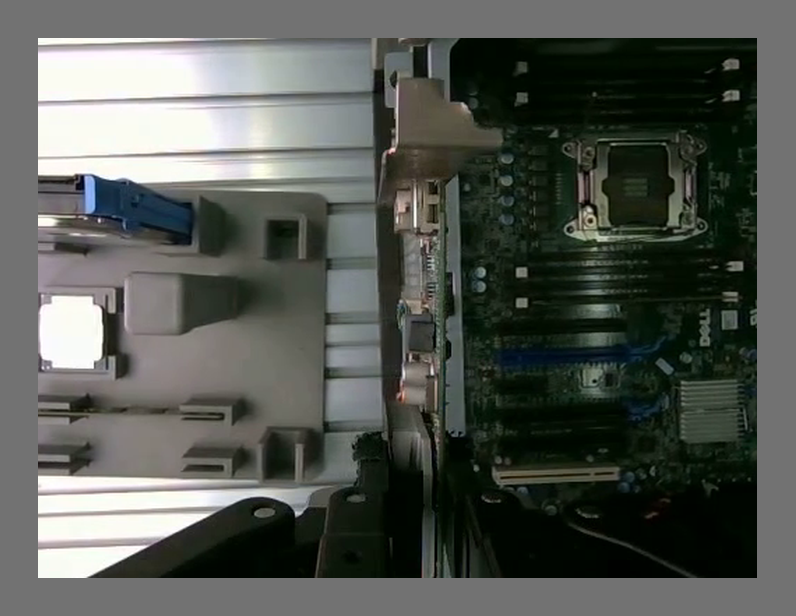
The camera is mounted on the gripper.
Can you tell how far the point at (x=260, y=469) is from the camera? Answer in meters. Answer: 0.357 m
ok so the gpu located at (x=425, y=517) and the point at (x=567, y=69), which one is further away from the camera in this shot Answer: the point at (x=567, y=69)
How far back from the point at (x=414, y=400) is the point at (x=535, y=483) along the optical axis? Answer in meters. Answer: 0.221 m
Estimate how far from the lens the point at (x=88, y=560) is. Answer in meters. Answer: 0.402 m
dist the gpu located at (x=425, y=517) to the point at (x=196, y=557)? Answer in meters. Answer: 0.066 m
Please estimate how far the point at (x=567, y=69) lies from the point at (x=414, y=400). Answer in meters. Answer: 0.306 m
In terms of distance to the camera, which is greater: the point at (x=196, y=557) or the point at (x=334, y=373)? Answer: the point at (x=334, y=373)
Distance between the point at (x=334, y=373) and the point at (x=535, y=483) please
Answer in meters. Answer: 0.160 m
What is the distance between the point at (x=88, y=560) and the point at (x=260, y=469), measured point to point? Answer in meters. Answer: 0.169 m
